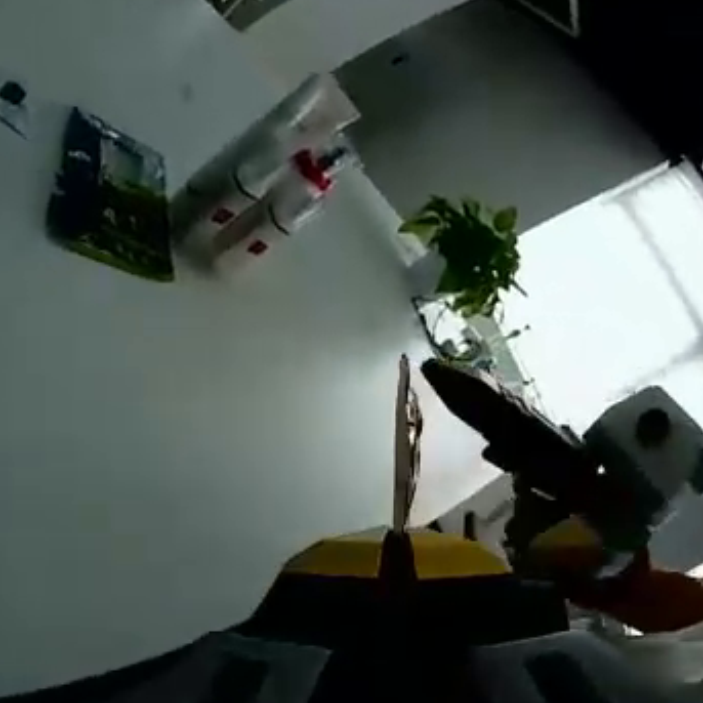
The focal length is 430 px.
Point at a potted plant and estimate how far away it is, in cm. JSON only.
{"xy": [470, 267], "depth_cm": 119.0}
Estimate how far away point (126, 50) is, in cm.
36.3
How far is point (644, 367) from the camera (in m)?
2.289
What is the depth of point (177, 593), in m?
0.181
